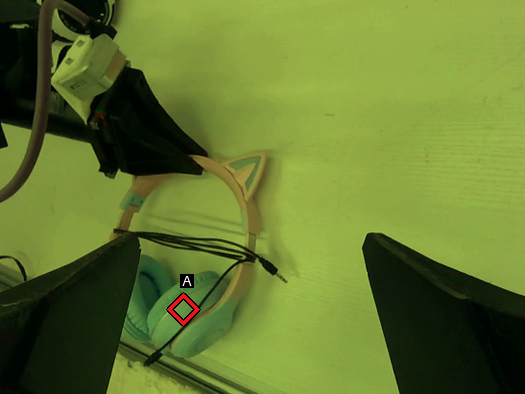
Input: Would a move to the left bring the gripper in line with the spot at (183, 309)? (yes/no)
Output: Yes.
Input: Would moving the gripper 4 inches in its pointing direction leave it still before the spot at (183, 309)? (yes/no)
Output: No.
